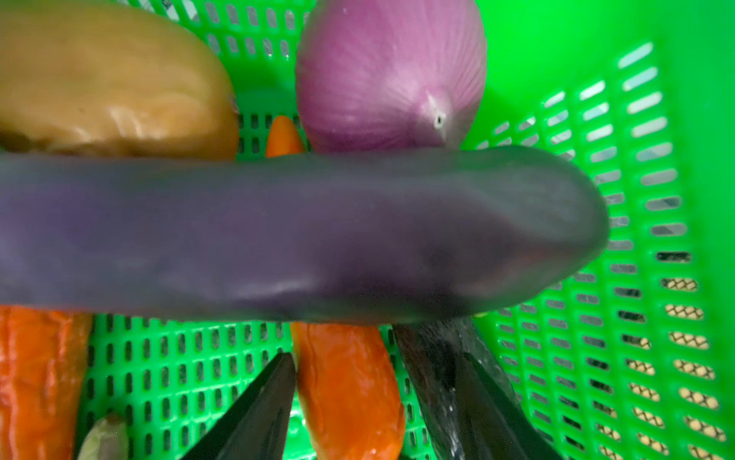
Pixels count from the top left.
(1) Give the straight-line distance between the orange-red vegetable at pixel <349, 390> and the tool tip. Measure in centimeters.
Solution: 1.2 cm.
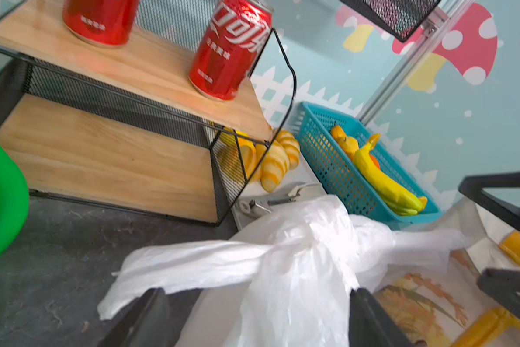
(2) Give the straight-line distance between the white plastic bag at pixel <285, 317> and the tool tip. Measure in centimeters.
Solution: 9.5 cm.
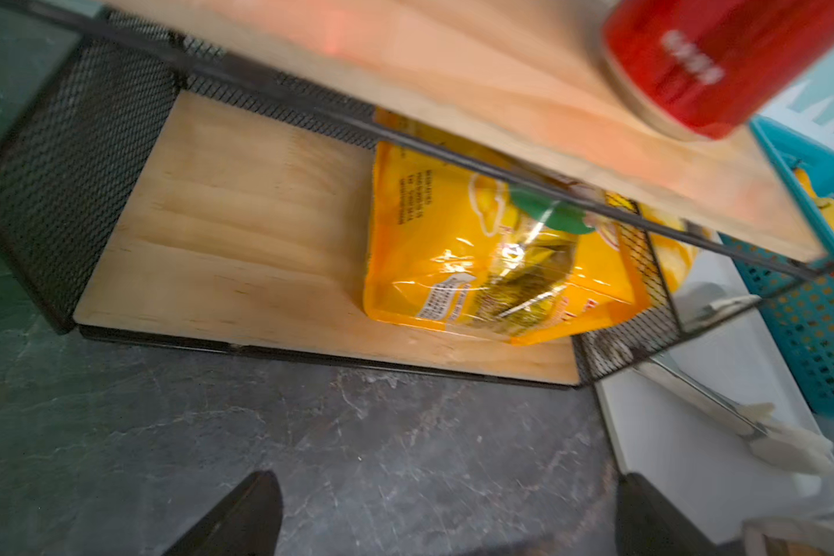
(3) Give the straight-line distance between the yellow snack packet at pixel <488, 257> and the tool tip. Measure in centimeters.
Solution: 13.7 cm.
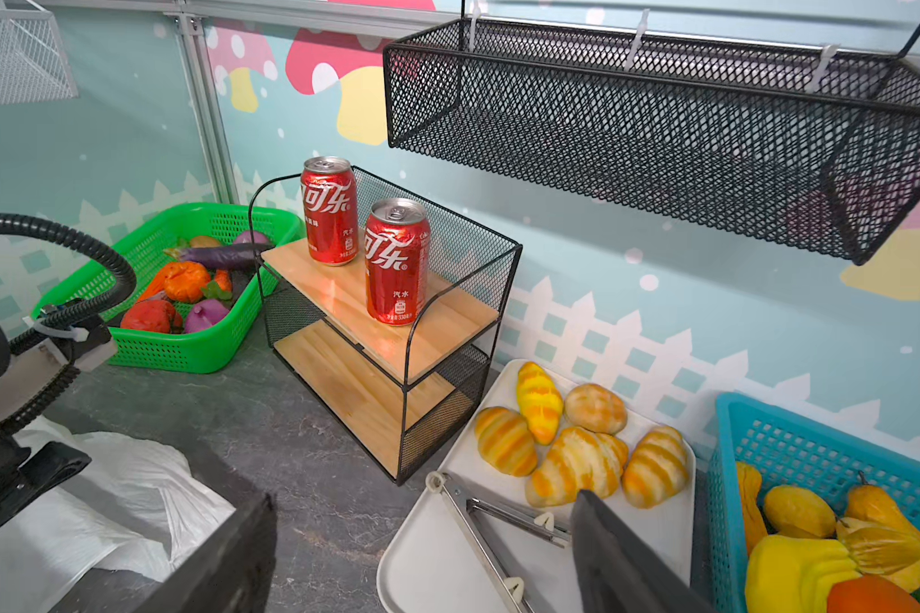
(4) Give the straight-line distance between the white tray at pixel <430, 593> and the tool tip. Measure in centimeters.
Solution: 34.3 cm.
